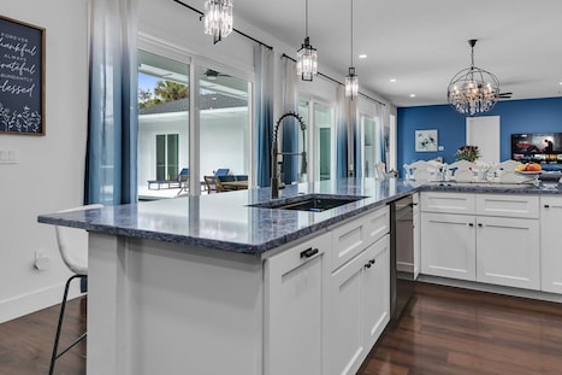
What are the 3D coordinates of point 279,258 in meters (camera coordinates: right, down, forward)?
(0.00, 0.23, 1.25)

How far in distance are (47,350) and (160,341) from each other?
1267mm

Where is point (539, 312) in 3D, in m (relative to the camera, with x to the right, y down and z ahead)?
(1.88, 0.91, 2.62)

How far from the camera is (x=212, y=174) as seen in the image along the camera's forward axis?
442 cm

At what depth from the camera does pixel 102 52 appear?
300 centimetres

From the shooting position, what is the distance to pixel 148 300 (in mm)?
1478

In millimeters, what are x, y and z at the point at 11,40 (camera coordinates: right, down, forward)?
(-1745, -967, 2614)

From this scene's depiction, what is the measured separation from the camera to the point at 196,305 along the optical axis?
1355mm

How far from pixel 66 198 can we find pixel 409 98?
29.5 feet

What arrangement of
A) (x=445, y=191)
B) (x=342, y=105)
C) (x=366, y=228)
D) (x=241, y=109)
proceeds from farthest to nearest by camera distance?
(x=342, y=105) > (x=241, y=109) > (x=445, y=191) > (x=366, y=228)

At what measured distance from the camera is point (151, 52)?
11.8 feet

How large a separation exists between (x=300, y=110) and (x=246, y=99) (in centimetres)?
153

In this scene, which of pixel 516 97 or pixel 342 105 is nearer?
pixel 342 105

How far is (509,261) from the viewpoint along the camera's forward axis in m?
2.88

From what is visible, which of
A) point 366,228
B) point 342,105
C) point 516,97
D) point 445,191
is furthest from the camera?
point 516,97

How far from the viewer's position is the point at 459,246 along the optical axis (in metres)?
3.08

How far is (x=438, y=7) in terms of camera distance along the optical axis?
13.0 ft

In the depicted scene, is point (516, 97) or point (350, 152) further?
point (516, 97)

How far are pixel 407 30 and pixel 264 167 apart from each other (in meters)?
2.59

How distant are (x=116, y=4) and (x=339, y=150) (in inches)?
187

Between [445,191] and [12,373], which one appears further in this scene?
[445,191]

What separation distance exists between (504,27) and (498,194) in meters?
2.85

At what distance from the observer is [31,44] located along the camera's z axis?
2.70m
